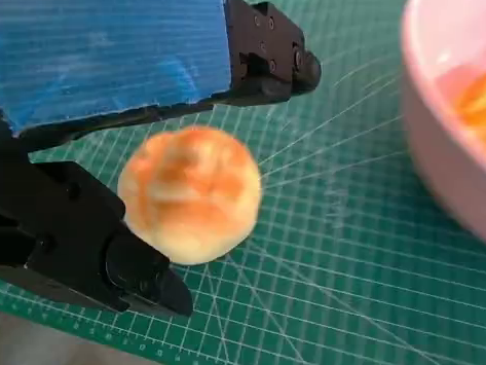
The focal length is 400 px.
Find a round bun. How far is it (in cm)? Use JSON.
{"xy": [191, 192], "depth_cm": 19.7}
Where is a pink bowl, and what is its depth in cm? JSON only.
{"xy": [479, 111], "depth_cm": 20.7}
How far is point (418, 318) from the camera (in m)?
0.204
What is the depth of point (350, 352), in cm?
19.8
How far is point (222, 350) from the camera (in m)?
0.202
